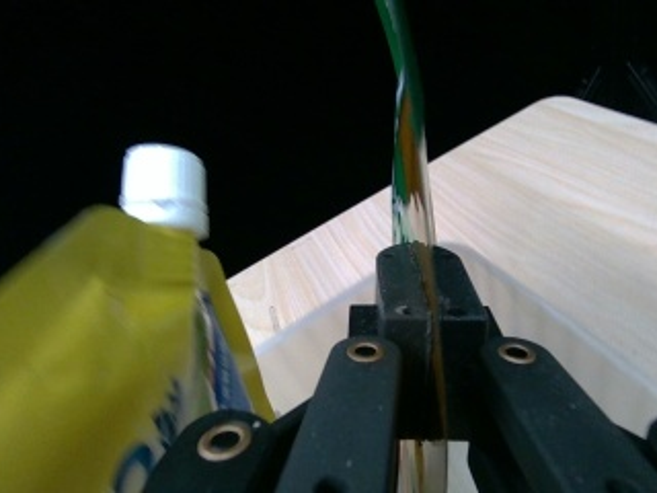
the depth at the spot at pixel (629, 339)?
1: 23.2 centimeters 2: 41.4 centimeters 3: 73.9 centimeters 4: 13.0 centimeters
Answer: 1: 23.2 centimeters
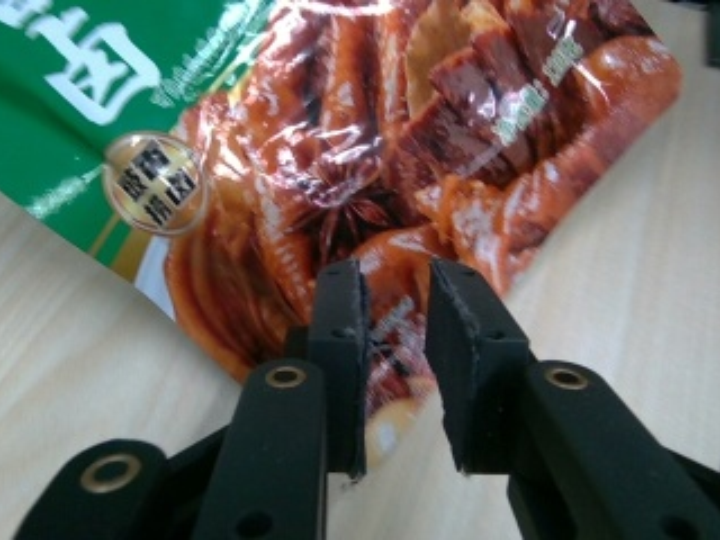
the depth at the spot at pixel (599, 64)?
1: 11.6 centimeters 2: 7.5 centimeters 3: 17.8 centimeters 4: 4.9 centimeters
Answer: 3: 17.8 centimeters
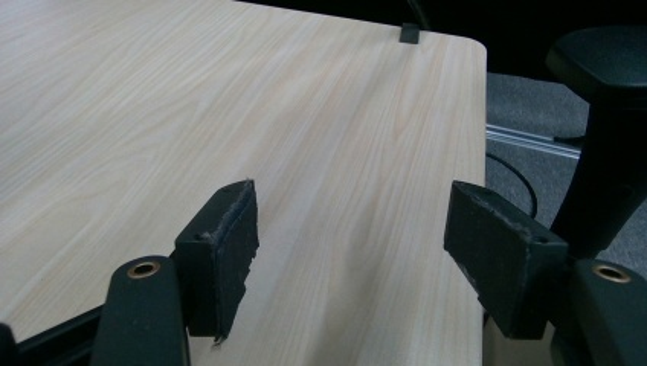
the depth at the spot at pixel (211, 51)?
1: 34.0 centimeters 2: 20.0 centimeters
Answer: 1: 34.0 centimeters
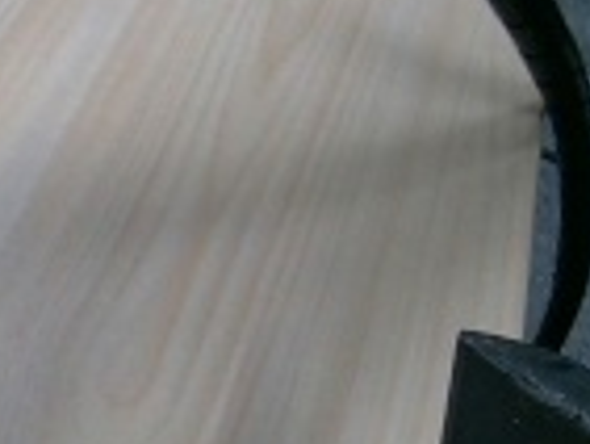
the depth at the spot at pixel (328, 190)?
1: 35.8 centimeters 2: 21.4 centimeters 3: 12.8 centimeters
Answer: 2: 21.4 centimeters
